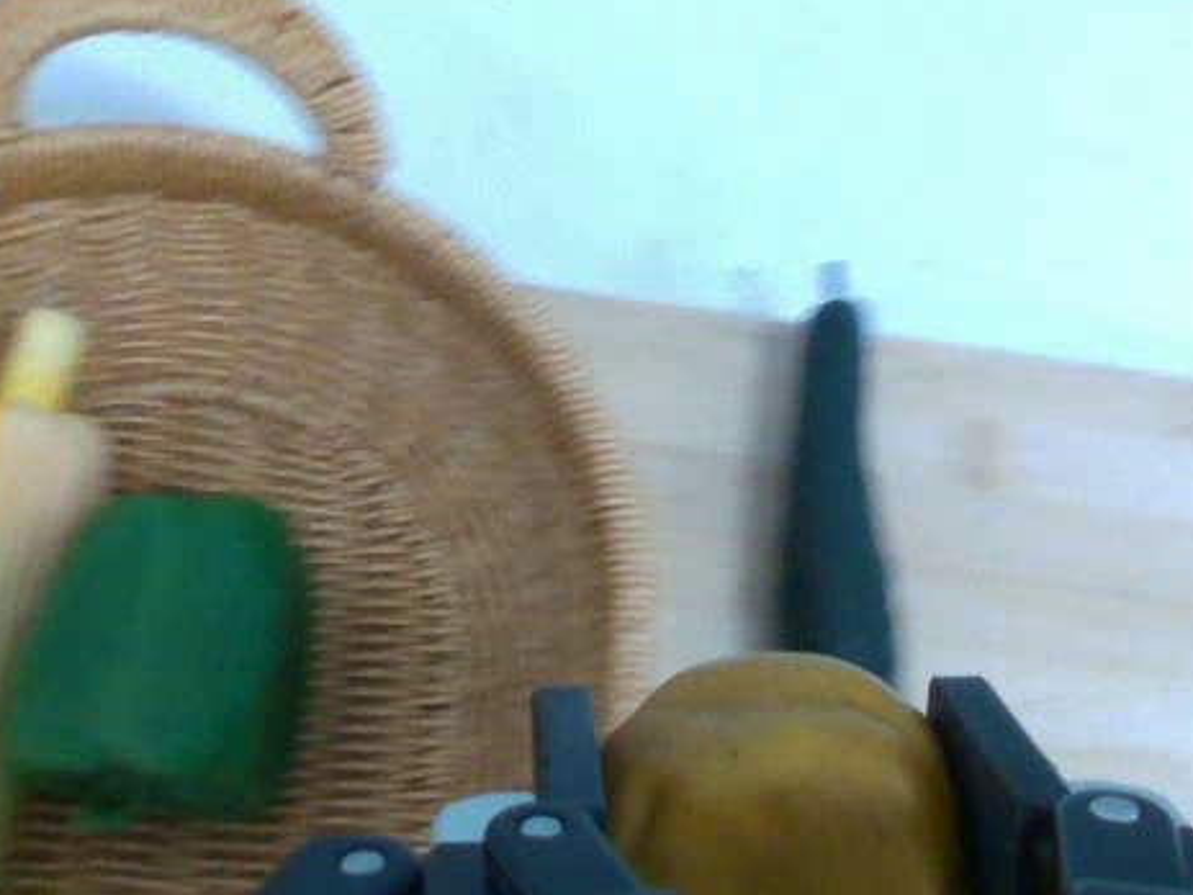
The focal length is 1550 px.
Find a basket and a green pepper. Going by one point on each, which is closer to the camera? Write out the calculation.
Basket: pixel (302, 351), depth ~ 43.8 cm
Green pepper: pixel (160, 690), depth ~ 36.9 cm
Compare the depths: 36.9 < 43.8
Closer: green pepper
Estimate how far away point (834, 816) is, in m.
0.166
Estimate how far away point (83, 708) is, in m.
0.368
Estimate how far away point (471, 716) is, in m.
0.427
